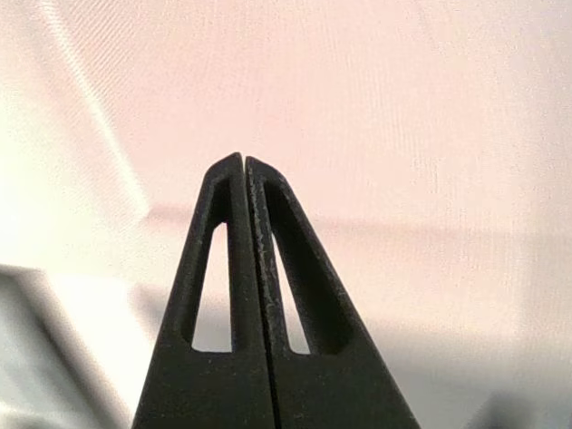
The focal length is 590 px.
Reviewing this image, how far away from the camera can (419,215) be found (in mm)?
213

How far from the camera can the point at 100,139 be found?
23.7 cm

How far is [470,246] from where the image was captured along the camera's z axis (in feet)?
0.692

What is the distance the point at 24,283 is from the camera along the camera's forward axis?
0.343 meters

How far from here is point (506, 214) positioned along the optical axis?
199mm

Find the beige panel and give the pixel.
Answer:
(409, 94)

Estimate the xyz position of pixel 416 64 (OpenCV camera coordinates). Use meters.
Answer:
(0.037, -0.043, 0.178)

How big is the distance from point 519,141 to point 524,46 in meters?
0.030

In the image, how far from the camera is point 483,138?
18.6 centimetres

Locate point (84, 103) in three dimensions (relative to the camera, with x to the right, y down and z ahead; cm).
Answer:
(-8.1, -4.5, 22.7)

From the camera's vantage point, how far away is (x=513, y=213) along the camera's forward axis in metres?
0.198

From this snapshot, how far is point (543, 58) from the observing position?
0.164 metres
